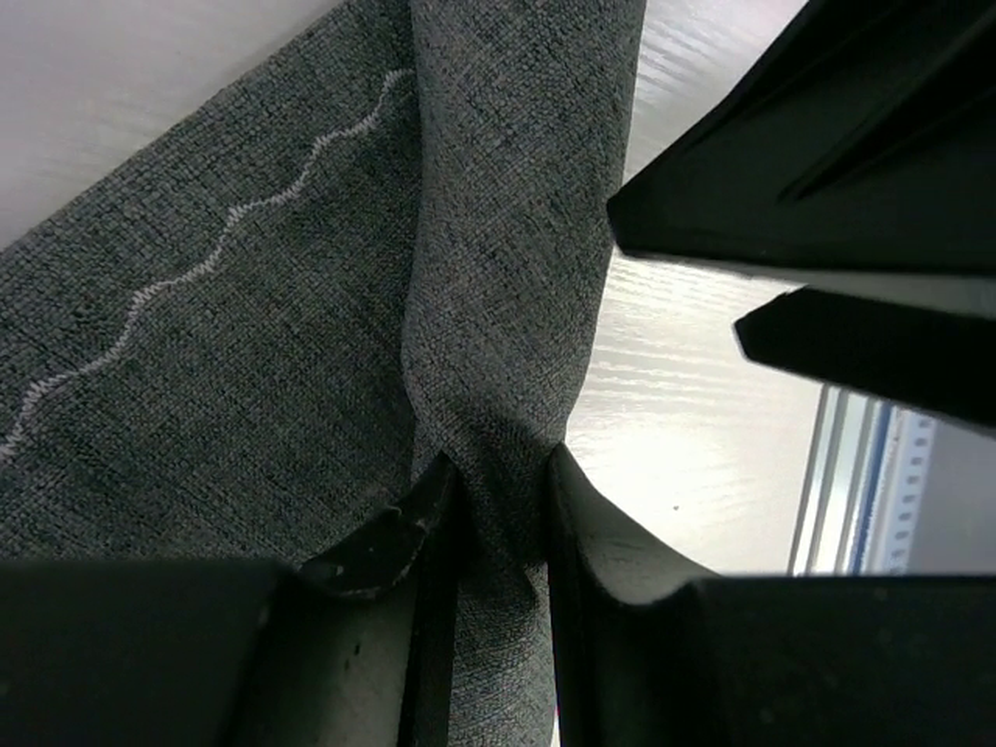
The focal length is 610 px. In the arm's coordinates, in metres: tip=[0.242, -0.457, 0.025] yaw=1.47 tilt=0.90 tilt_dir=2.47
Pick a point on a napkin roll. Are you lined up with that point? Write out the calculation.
Napkin roll: at (515, 282)
Spot straight below the gripper: (499, 452)
Offset right in the image ≈ -0.006 m, after correcting for the viewing angle (in raw pixels, the point is right of the landing spot)
Offset up in the image ≈ 0.041 m
Image right, in the arm's axes = (cos(yaw), sin(yaw)) = (cos(1.47), sin(1.47)) = (0.101, 0.995)
Image up, in the arm's axes = (-sin(yaw), cos(yaw)) = (-0.995, 0.101)
Move = offset right · image right + offset up · image up = -0.006 · (0.101, 0.995) + 0.041 · (-0.995, 0.101) = (-0.041, -0.002) m
Goal = tip + move = (0.242, -0.457) + (-0.041, -0.002) = (0.201, -0.459) m
Distance to move = √((-0.041)² + (-0.002)²) = 0.041 m
Lined up (within 0.02 m)? 0.041 ≥ 0.02, so no
